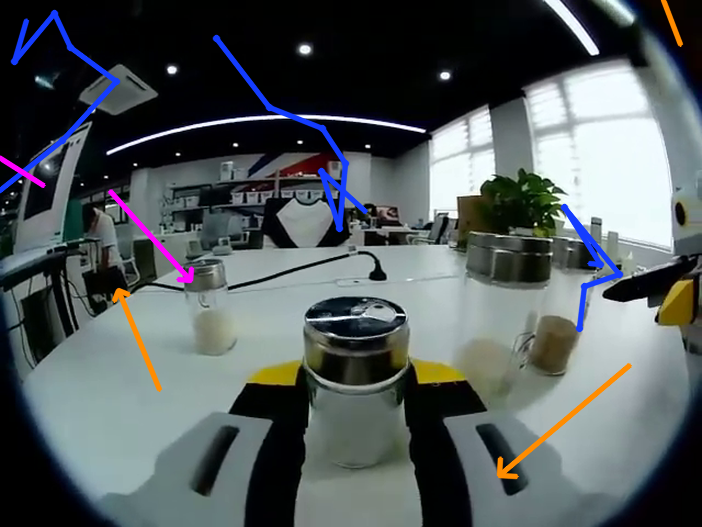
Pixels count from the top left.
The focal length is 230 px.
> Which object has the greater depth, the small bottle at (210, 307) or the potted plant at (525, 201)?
The potted plant.
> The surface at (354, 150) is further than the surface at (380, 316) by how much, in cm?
491.7 cm.
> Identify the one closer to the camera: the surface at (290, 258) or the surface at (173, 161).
The surface at (290, 258).
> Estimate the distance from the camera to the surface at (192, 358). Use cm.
16.5 cm.
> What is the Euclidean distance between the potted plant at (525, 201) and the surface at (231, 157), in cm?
557.9 cm.
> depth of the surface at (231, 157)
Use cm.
437.2 cm.
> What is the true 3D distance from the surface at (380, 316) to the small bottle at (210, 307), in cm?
16.7 cm.
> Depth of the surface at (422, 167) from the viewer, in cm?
428.0 cm.
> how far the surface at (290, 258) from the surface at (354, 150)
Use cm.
500.1 cm.
